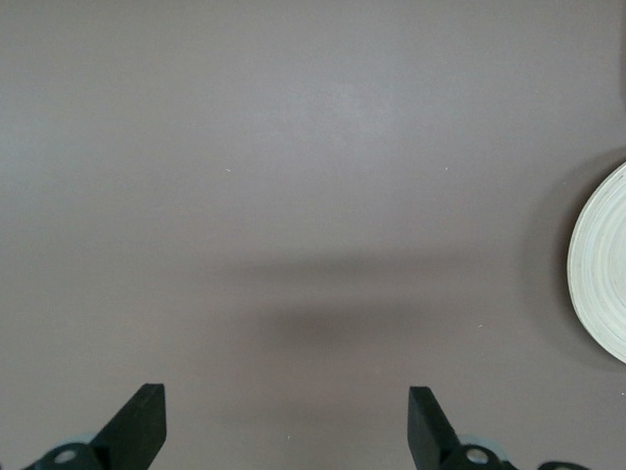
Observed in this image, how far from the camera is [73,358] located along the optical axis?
1.945 feet

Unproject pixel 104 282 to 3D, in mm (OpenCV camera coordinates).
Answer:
(-290, 66, 572)

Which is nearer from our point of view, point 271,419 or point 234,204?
point 234,204

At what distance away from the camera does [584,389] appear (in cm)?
54.2

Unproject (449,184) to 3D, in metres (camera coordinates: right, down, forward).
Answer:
(0.171, -0.063, 0.518)

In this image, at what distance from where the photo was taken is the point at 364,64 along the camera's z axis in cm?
50.5

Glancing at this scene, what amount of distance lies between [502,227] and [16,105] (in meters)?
0.655

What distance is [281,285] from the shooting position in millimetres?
550

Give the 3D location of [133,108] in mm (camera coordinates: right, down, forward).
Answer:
(-233, -164, 534)

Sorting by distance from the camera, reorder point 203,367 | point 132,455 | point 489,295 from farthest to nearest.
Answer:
point 203,367
point 489,295
point 132,455

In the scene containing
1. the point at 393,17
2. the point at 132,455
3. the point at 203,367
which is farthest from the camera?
the point at 203,367

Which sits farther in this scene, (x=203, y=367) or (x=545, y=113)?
(x=203, y=367)

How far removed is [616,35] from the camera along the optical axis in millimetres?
478

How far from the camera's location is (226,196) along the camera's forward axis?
1.770ft

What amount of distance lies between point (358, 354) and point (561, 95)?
413 millimetres

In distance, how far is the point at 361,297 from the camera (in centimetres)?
54.5

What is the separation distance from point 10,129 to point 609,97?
764 mm

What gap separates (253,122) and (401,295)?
29.4 cm

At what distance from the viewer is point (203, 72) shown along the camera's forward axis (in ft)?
1.710

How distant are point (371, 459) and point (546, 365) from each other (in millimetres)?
274

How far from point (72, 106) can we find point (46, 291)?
260 mm

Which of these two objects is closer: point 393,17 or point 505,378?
point 393,17

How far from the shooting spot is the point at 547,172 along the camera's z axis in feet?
1.664
